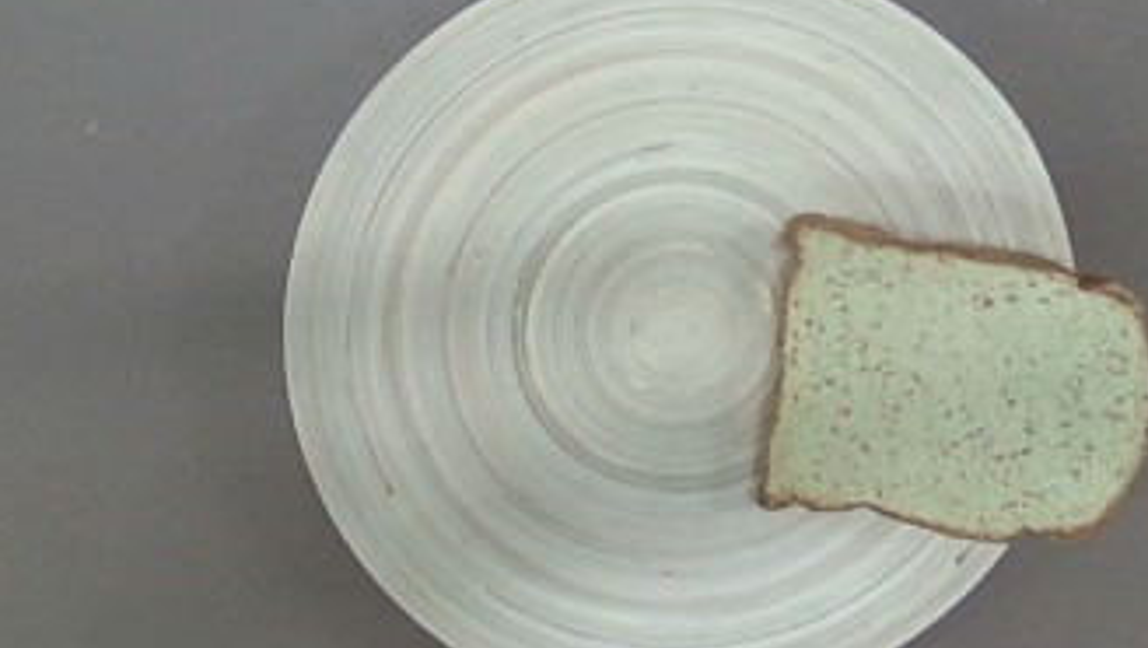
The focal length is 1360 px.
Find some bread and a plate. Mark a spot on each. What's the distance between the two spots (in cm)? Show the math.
Bread: at (964, 390), depth: about 50.8 cm
Plate: at (537, 250), depth: about 52.8 cm
Difference across the image: about 17.0 cm
Depth difference = 52.8 - 50.8 = 2.0 cm
Straight-line distance = sqrt(difference across the image^2 + depth difference^2) = sqrt(17.0^2 + 2.0^2) = 17.1 cm
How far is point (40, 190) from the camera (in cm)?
52.1
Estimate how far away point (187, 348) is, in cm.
53.9
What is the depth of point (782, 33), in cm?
49.7
